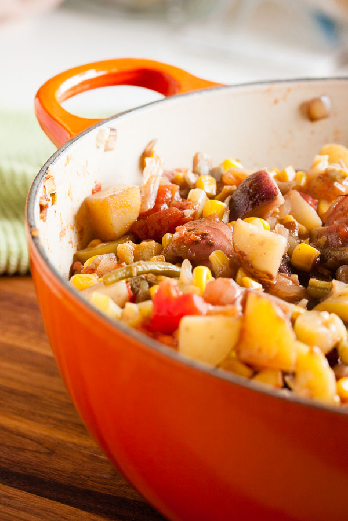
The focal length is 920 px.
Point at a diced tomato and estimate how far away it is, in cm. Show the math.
Location: (160, 223)
Endpoints: (131, 233), (194, 212)
Size in pixels = sqrt((194 - 131)^2 + (233 - 212)^2) = 66 px
Actual size ≈ 3.2 cm
Depth = focal length * actual size / size in pixels = 920 * 3.2 / 66 = 44.6 cm
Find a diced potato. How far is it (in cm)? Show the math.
Location: (265, 335)
Endpoints: (250, 291), (277, 369)
Size in pixels = sqrt((277 - 250)^2 + (369 - 291)^2) = 83 px
Actual size ≈ 2.9 cm
Depth = focal length * actual size / size in pixels = 920 * 2.9 / 83 = 32.1 cm
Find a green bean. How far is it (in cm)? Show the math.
Location: (141, 271)
Endpoints: (102, 277), (179, 267)
Size in pixels = sqrt((179 - 102)^2 + (277 - 267)^2) = 78 px
Actual size ≈ 3.3 cm
Depth = focal length * actual size / size in pixels = 920 * 3.3 / 78 = 38.9 cm
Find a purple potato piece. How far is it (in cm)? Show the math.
Location: (255, 197)
Endpoints: (229, 214), (275, 183)
Size in pixels = sqrt((275 - 229)^2 + (214 - 183)^2) = 55 px
Actual size ≈ 2.7 cm
Depth = focal length * actual size / size in pixels = 920 * 2.7 / 55 = 45.2 cm
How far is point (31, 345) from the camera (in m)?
0.47
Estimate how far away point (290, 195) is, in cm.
46.5
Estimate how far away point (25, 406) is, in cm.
42.9
